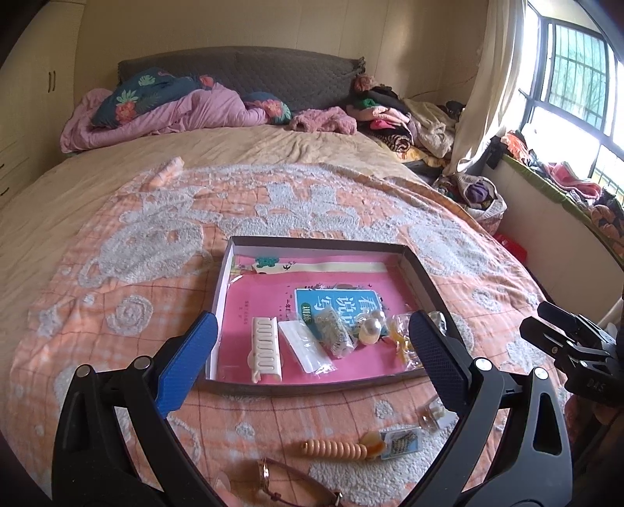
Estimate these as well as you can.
- Between the tray at pixel (312, 388) and the beaded clip at pixel (335, 449), what's the distance?
A) 0.01 m
B) 0.07 m
C) 0.15 m
D) 0.03 m
- B)
- Let me know the depth of the tray at pixel (312, 388).
A) 0.05 m
B) 0.39 m
C) 0.20 m
D) 0.10 m
- C)
- Estimate how far from the lens the beaded clip at pixel (335, 449) is.
A) 0.54 m
B) 0.36 m
C) 0.16 m
D) 0.24 m
- C)
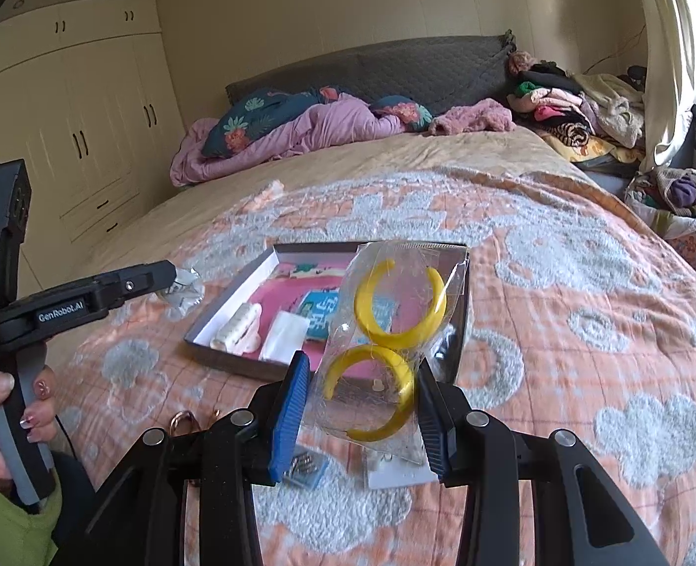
- Between the bedspread at pixel (585, 307) and the surface at (176, 450), what's the distance?
A) 1.22 m
B) 0.68 m
C) 0.38 m
- C)
- Let me know the depth of the surface at (106, 234).
A) 1.06 m
B) 1.80 m
C) 0.62 m
- B)
- Estimate how far from the lens the surface at (618, 240) is.
A) 0.18 m
B) 0.34 m
- B)
